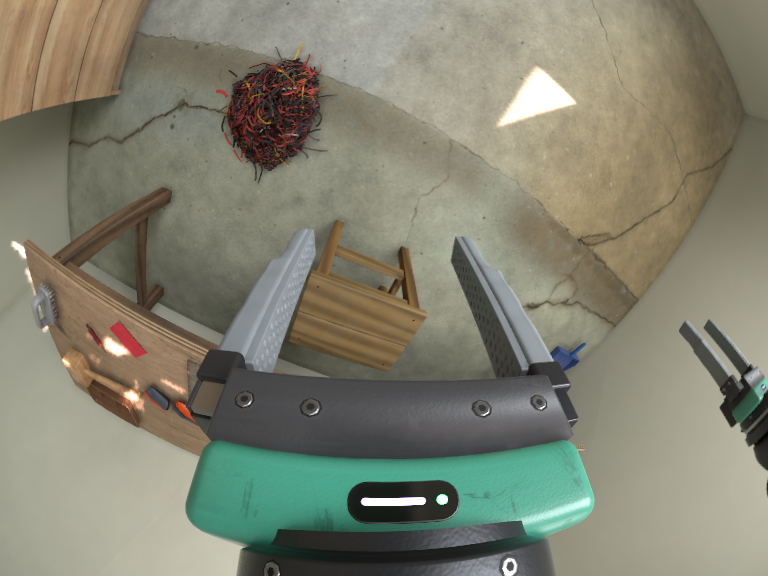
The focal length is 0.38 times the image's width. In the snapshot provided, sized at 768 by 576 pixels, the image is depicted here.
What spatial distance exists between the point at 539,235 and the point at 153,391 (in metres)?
1.456

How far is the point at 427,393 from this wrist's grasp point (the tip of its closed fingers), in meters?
0.117

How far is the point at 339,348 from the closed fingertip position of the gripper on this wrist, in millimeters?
713

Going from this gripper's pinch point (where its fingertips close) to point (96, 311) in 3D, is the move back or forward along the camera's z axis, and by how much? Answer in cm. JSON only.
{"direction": "forward", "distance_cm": 26.5}

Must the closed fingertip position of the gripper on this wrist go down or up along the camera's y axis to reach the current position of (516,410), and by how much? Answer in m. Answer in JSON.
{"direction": "down", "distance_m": 0.053}

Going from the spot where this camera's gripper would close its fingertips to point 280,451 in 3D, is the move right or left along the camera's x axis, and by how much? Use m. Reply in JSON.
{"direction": "left", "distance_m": 0.020}

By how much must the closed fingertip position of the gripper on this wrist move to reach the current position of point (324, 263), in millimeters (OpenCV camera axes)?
(-163, -42, 611)

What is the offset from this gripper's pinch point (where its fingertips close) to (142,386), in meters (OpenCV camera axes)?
(-0.680, 0.302, 0.415)

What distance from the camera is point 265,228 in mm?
1059

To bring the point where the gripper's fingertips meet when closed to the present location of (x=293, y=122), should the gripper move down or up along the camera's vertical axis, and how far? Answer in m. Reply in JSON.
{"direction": "up", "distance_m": 0.507}

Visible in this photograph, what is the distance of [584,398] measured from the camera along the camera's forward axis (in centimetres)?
142.5

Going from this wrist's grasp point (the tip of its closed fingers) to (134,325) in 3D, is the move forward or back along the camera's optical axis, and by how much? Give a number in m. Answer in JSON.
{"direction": "forward", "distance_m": 0.284}

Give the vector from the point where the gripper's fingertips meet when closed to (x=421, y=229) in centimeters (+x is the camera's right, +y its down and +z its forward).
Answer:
(14.2, -19.7, 91.0)

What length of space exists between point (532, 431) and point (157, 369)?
76.7 cm

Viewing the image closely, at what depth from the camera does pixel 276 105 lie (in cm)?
73.9

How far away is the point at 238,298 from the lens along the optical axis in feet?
4.093

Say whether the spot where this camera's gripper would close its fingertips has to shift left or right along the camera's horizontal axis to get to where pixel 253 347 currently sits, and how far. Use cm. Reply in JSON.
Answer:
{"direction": "left", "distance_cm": 4.1}

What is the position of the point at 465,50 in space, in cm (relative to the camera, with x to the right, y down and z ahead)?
(26.9, -78.3, 70.1)

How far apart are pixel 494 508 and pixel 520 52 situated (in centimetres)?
116.0

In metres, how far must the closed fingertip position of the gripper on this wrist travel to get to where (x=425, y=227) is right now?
0.942
